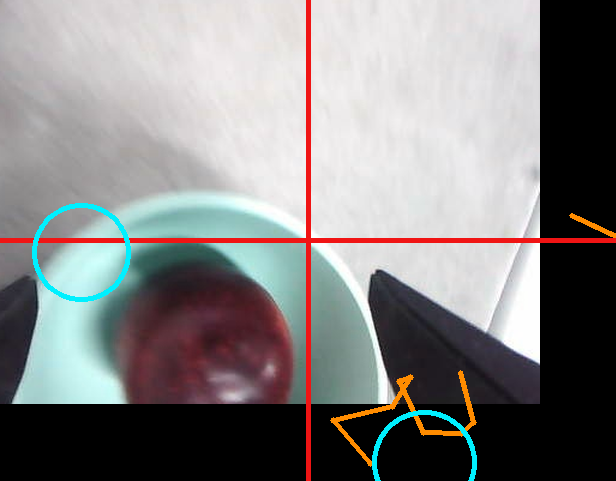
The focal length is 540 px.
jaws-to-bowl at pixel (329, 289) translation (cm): right by 4.1, down by 3.7, forward by 5.5
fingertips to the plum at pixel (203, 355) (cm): 5.5
